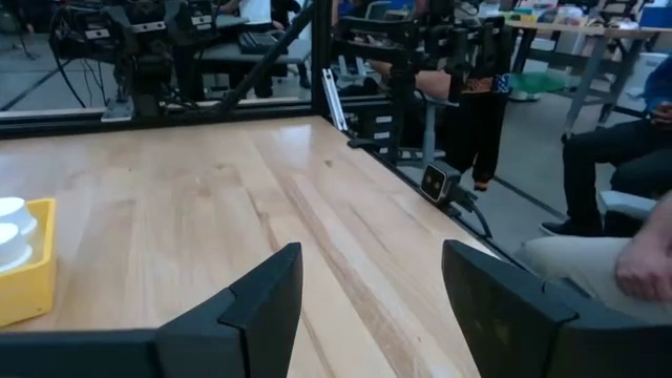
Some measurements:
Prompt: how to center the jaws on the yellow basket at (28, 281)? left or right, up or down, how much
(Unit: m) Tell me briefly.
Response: 0.246 m to the left and 0.096 m down, roughly.

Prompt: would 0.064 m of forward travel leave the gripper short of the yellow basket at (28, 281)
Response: Yes

